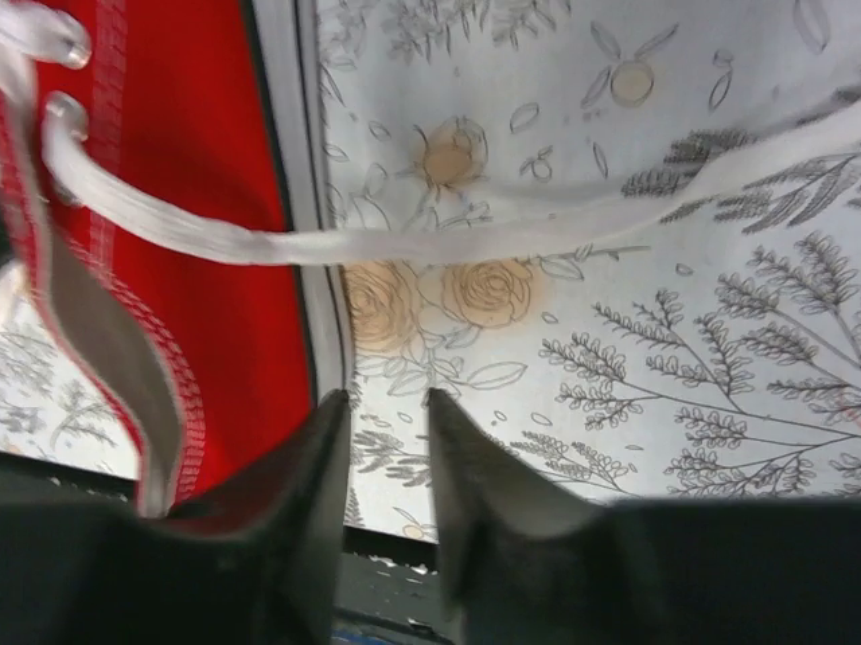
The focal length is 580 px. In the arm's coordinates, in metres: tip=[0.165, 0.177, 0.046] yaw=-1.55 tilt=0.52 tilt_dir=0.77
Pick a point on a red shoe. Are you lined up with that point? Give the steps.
Red shoe: at (209, 346)
Where the gripper would land: (438, 324)
Error right in the picture ≈ -0.045 m
Error up in the picture ≈ 0.013 m, ignoring height (the point only appears below the landing spot because of the viewpoint)
Picture right, in the arm's axes = (cos(yaw), sin(yaw)) = (cos(-1.55), sin(-1.55)) = (0.021, -1.000)
Picture up, in the arm's axes = (-sin(yaw), cos(yaw)) = (1.000, 0.021)
Move = error right × picture right + error up × picture up = -0.045 × (0.021, -1.000) + 0.013 × (1.000, 0.021) = (0.012, 0.045) m
Target = tip + move = (0.165, 0.177) + (0.012, 0.045) = (0.177, 0.222) m
Length of the move = √(0.012² + 0.045²) = 0.047 m
Lined up (within 0.02 m)? 0.047 ≥ 0.02, so no
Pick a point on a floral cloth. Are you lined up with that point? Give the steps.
Floral cloth: at (708, 356)
Where the gripper would land: (438, 324)
Error right in the picture ≈ 0.077 m
Error up in the picture ≈ 0.004 m
Picture right, in the arm's axes = (cos(yaw), sin(yaw)) = (cos(-1.55), sin(-1.55)) = (0.021, -1.000)
Picture up, in the arm's axes = (-sin(yaw), cos(yaw)) = (1.000, 0.021)
Move = error right × picture right + error up × picture up = 0.077 × (0.021, -1.000) + 0.004 × (1.000, 0.021) = (0.006, -0.077) m
Target = tip + move = (0.165, 0.177) + (0.006, -0.077) = (0.171, 0.100) m
Length of the move = √(0.006² + (-0.077)²) = 0.077 m
Lined up (within 0.02 m)? 0.077 ≥ 0.02, so no
